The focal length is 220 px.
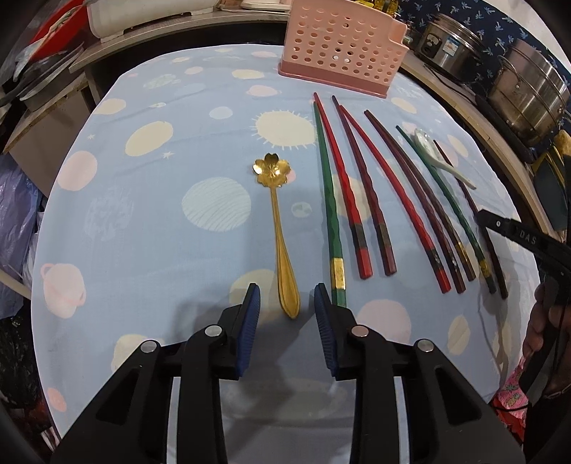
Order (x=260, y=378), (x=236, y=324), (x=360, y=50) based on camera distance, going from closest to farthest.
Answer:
(x=236, y=324)
(x=260, y=378)
(x=360, y=50)

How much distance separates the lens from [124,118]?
7.33 inches

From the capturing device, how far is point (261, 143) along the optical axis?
18.8 cm

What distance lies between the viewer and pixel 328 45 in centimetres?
22.6

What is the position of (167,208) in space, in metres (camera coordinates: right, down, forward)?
(-0.086, -0.017, 0.144)

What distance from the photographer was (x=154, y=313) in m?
0.110

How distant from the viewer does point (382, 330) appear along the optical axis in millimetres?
127

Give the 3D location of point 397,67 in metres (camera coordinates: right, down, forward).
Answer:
(0.180, -0.264, 0.249)

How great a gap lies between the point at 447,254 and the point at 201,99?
12.07 inches

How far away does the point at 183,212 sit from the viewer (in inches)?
5.68

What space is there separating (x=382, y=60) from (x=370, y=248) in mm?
300

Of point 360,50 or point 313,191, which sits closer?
point 313,191

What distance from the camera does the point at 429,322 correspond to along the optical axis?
133 mm

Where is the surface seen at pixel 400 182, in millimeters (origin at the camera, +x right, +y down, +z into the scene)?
(114, -50, 196)

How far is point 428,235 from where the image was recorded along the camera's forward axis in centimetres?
16.3

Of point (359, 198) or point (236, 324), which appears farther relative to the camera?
point (359, 198)

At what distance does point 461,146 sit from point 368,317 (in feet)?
1.227

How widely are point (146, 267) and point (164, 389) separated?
8.9 centimetres

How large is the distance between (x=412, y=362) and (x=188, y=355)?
0.080m

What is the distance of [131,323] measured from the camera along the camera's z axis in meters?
0.104

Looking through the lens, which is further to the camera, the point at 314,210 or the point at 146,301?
the point at 314,210

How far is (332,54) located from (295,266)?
302 millimetres

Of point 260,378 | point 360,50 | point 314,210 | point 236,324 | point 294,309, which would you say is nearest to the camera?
point 236,324
